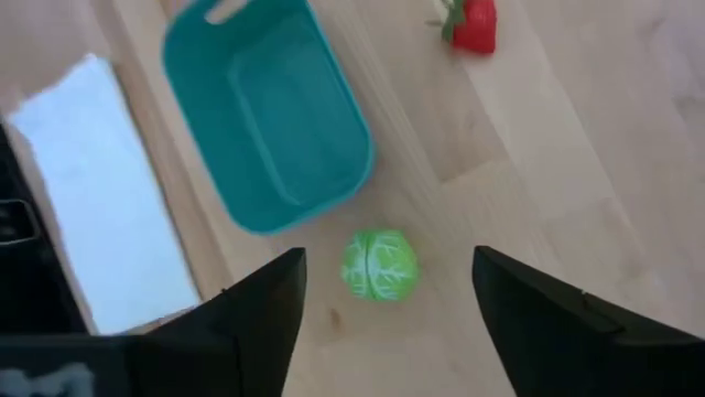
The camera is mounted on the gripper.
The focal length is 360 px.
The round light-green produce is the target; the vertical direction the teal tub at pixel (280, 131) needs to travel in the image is down.
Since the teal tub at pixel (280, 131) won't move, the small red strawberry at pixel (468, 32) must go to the left in the image to meet it.
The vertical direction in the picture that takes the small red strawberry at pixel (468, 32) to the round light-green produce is down.
